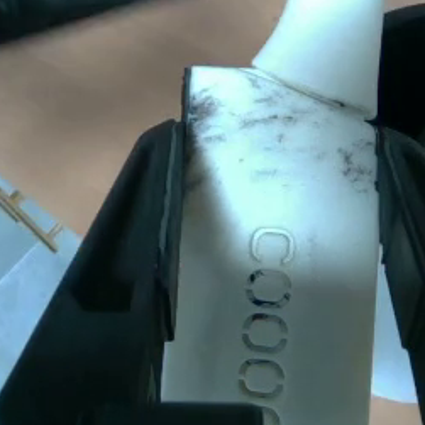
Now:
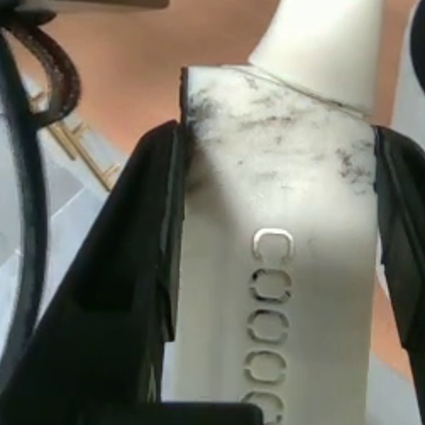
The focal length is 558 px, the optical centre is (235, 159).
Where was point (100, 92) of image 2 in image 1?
[32, 161]
